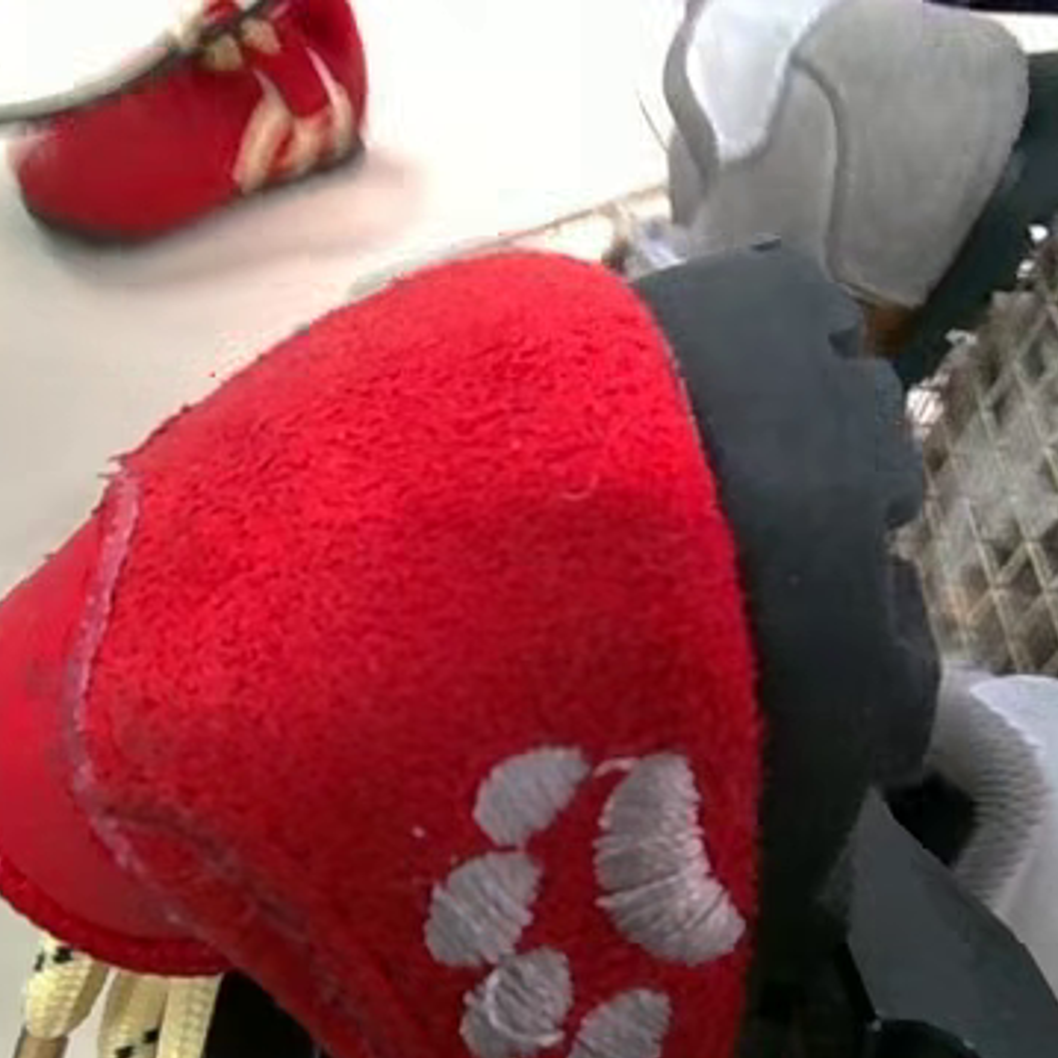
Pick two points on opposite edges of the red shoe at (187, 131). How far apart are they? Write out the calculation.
Actual size ≈ 14.8 cm
Endpoints: (26, 196), (362, 62)
Apparent size = √((362 − 26)² + (196 − 62)²) = 362 px
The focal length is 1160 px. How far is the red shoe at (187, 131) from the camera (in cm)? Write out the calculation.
Depth = focal length × actual size / apparent size = 1160 × 14.8 / 362 = 47.4 cm
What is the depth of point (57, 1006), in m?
0.106
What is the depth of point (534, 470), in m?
0.053
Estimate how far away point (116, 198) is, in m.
0.441
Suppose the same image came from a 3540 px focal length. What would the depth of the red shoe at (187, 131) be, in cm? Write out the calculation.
Depth = focal length × actual size / apparent size = 3540 × 14.8 / 362 = 144.7 cm
